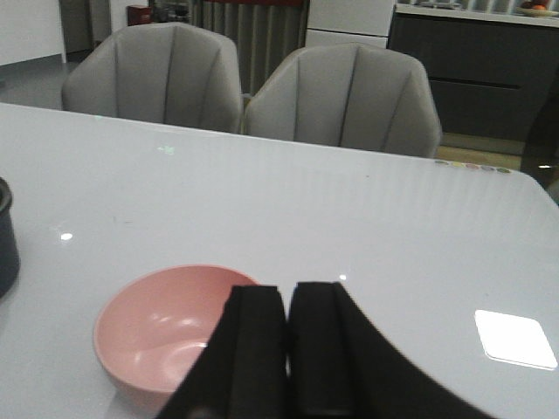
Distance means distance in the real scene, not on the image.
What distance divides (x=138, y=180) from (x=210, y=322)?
37.6 cm

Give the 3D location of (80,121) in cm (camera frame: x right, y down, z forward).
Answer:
(-46.5, -18.0, 99.0)

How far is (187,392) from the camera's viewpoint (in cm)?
7.1

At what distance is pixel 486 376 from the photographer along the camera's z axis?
36.5 cm

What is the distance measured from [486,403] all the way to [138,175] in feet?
1.872

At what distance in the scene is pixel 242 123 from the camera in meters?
0.937

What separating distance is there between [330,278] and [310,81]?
21.44 inches

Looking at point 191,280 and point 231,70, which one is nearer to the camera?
point 191,280

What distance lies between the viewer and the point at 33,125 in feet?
3.167

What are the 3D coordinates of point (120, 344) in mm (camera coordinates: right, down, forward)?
(-121, 108, 322)

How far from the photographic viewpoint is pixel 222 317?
0.094 m

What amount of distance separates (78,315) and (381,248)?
34.0cm

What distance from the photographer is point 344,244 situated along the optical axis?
53.1 cm

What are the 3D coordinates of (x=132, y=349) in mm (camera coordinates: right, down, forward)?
(-114, 114, 327)

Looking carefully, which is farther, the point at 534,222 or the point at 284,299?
the point at 534,222

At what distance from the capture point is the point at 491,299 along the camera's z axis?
45.4 cm

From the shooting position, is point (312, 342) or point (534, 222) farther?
point (534, 222)

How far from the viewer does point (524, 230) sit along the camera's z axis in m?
0.592

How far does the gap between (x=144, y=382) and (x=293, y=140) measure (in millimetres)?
674

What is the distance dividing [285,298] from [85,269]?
21.9 cm

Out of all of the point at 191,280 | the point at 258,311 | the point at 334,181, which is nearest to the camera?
the point at 258,311

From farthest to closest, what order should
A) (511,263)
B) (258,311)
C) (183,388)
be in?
(511,263)
(258,311)
(183,388)

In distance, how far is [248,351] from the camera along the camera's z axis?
8.1cm
